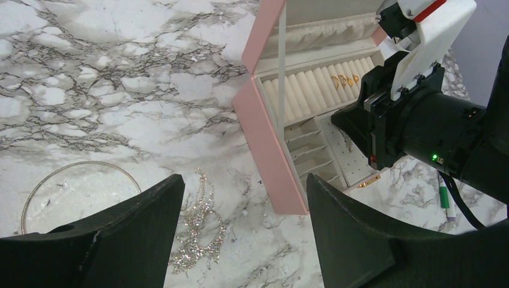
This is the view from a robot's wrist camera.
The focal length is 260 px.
- Would you agree or disagree that, from the camera's view, the marble at [124, 76] is not on the gripper's left?
- Disagree
- The marble at [124, 76] would vanish from the frame earliest under a pan in which direction, right or left?
- Right
